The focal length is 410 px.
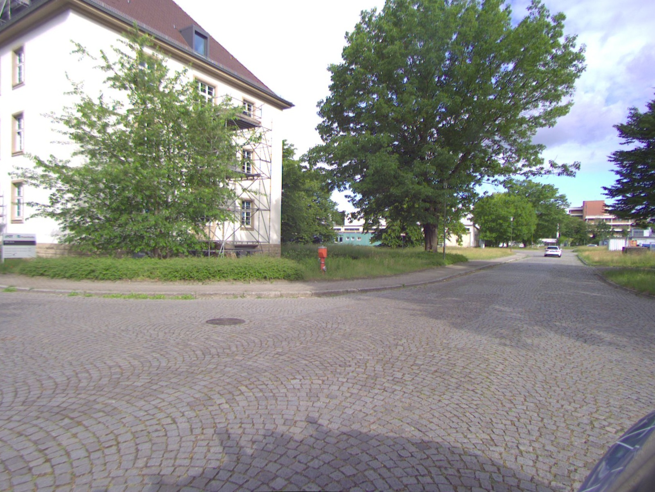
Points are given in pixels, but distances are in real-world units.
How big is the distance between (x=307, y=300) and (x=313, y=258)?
6439 mm

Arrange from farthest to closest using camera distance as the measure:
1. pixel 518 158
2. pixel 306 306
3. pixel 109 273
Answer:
1. pixel 518 158
2. pixel 109 273
3. pixel 306 306

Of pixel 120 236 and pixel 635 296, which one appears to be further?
pixel 120 236

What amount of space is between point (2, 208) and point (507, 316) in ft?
83.9

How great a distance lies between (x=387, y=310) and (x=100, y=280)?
31.4ft

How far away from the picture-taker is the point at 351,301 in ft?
35.4

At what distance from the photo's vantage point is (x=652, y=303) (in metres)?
11.9

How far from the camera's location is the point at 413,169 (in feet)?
82.3

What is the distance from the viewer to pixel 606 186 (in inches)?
887

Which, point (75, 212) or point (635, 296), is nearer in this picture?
point (635, 296)

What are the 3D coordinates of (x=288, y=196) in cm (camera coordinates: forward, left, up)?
(4552, 443, 538)

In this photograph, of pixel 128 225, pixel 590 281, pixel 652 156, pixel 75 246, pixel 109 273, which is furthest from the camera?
pixel 652 156

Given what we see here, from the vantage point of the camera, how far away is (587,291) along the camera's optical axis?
1405cm

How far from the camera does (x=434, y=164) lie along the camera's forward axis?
24.7 metres

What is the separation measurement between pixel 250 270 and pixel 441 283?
7.45m

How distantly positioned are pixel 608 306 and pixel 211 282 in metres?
11.1

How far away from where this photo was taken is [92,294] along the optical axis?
11.1 metres

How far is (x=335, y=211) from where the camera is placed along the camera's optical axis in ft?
214

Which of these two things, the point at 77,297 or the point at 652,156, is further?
the point at 652,156

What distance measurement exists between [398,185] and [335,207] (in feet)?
137

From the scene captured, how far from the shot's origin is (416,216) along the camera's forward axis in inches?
1146

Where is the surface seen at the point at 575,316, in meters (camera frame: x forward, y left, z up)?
(8.87, -5.17, -1.41)

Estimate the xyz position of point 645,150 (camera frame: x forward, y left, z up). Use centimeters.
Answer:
(1931, -1437, 416)
